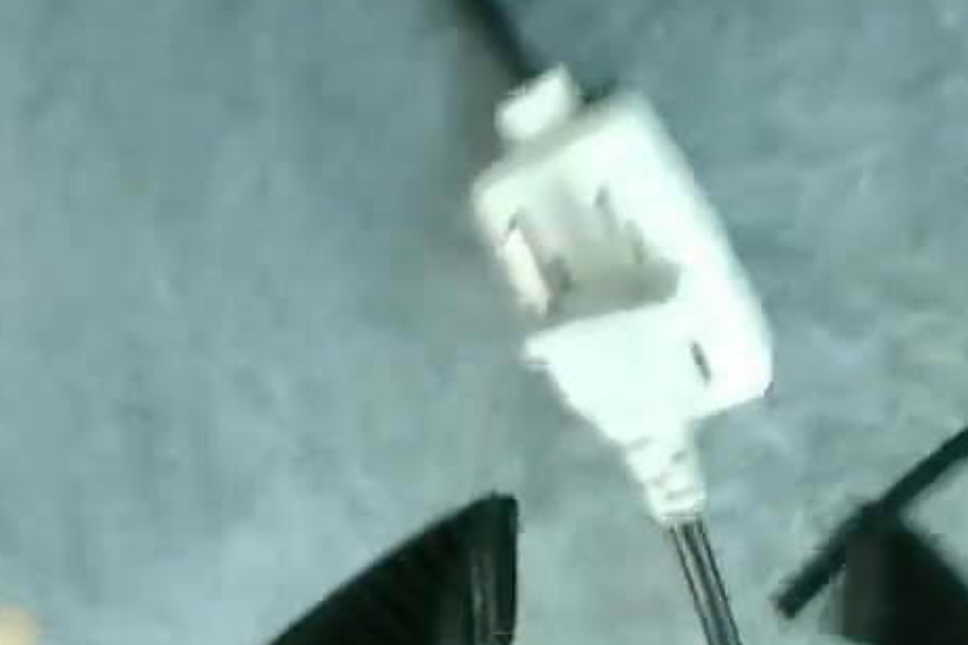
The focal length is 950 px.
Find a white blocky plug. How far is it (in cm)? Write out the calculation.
Location: (623, 279)
Opposite edges: (513, 92), (700, 423)
Size in pixels = √((700 - 513)² + (423 - 92)²) = 380 px
Real size ≈ 5.7 cm
Distance from the camera = focal length · real size / size in pixels = 950 · 5.7 / 380 = 14.2 cm
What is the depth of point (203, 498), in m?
0.200
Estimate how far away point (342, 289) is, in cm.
17.0
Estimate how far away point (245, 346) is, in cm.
17.9
